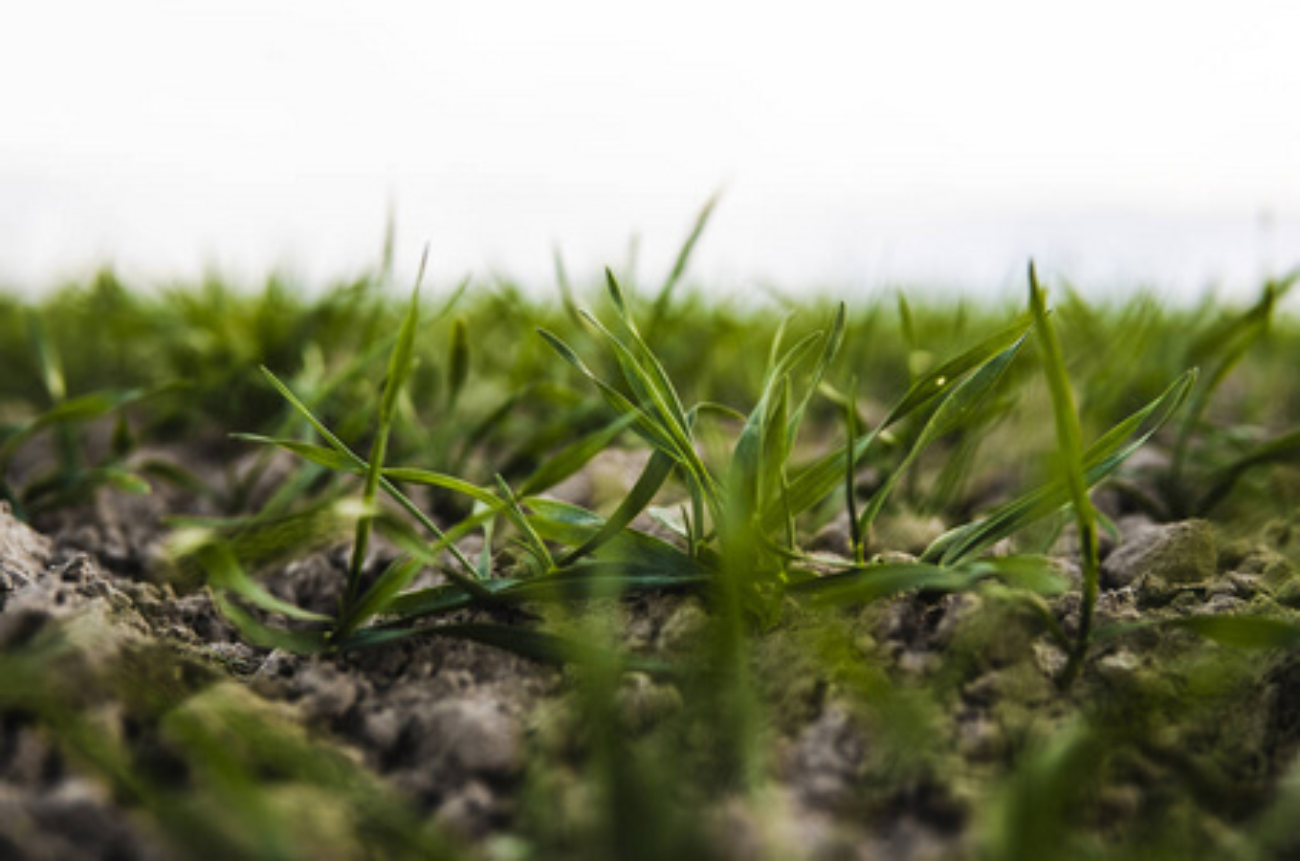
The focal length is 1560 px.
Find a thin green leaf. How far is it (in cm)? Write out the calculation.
Position in the image: (1057, 492)
Endpoints: (928, 561), (1195, 380)
Size in pixels = √((1195 − 928)² + (561 − 380)²) = 323 px
True size ≈ 7.8 cm
Depth = focal length × true size / size in pixels = 1560 × 7.8 / 323 = 37.7 cm
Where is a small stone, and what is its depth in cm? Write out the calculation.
Position in the image: (1163, 555)
Endpoints: (1103, 572), (1215, 546)
Size in pixels = √((1215 − 1103)² + (572 − 546)²) = 115 px
True size ≈ 3.1 cm
Depth = focal length × true size / size in pixels = 1560 × 3.1 / 115 = 42.1 cm
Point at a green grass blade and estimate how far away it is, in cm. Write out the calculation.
Position in the image: (1071, 472)
Endpoints: (1031, 265), (1077, 673)
Size in pixels = √((1077 − 1031)² + (673 − 265)²) = 411 px
True size ≈ 8.7 cm
Depth = focal length × true size / size in pixels = 1560 × 8.7 / 411 = 33.0 cm
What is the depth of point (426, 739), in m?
0.331
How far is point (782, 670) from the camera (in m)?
0.346
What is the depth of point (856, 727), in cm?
32.7
